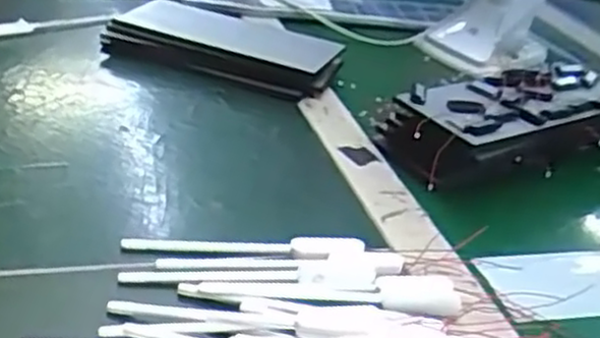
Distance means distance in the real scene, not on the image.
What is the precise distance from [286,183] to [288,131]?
0.09 metres

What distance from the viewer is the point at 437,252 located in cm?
47.4

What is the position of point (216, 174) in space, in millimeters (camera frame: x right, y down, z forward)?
(-60, 4, 540)

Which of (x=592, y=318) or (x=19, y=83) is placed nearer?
(x=592, y=318)

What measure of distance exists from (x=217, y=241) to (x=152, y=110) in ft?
0.60

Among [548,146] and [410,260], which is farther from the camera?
[548,146]

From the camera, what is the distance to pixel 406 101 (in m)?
0.56

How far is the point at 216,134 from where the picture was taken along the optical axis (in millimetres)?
596

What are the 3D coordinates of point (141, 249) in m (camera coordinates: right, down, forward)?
(-0.093, 0.047, 0.443)

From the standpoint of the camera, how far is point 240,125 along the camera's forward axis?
0.61 meters

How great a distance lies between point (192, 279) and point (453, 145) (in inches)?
8.16

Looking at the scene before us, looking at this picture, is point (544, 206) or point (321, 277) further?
point (544, 206)

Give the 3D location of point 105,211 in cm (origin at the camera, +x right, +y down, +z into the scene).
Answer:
(-12.3, 2.7, 47.7)

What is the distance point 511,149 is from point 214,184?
213 millimetres

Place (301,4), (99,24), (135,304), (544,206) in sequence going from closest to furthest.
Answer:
(135,304) → (544,206) → (99,24) → (301,4)

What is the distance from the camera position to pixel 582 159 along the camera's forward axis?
2.076 ft

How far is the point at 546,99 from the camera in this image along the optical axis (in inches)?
23.73

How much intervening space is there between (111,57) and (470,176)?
0.33m

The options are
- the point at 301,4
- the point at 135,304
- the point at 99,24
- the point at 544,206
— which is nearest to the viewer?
the point at 135,304

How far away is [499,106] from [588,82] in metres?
0.11

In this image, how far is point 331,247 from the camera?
457mm

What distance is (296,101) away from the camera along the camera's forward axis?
2.140ft

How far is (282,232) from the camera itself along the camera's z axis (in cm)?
46.6
